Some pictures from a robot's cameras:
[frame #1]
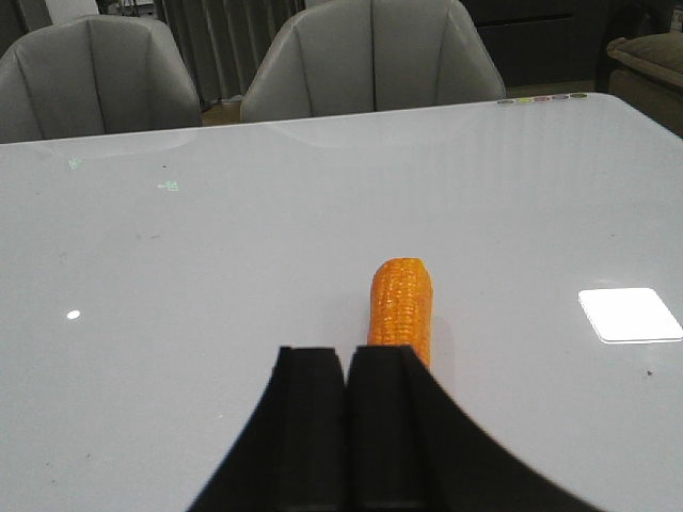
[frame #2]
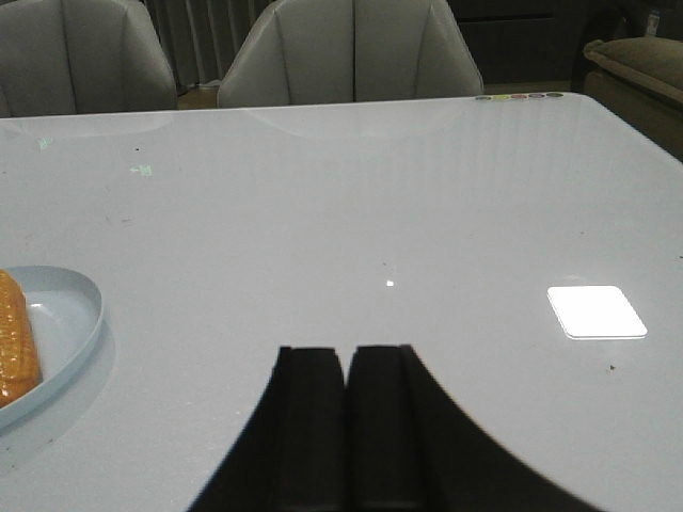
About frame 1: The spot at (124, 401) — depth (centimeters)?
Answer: approximately 35.0 cm
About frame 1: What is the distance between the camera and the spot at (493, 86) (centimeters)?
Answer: approximately 90.0 cm
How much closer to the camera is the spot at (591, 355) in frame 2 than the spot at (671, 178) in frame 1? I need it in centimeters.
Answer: 20.7 cm
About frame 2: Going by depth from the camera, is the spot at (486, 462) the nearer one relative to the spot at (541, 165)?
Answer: yes
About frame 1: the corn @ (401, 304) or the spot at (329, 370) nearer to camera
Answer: the spot at (329, 370)
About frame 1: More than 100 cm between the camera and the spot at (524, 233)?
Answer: no
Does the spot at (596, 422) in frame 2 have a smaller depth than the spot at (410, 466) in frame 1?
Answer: no
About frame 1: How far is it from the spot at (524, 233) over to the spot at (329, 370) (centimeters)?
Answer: approximately 42.0 cm
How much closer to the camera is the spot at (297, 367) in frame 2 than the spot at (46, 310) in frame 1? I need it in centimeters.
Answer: 34.9 cm
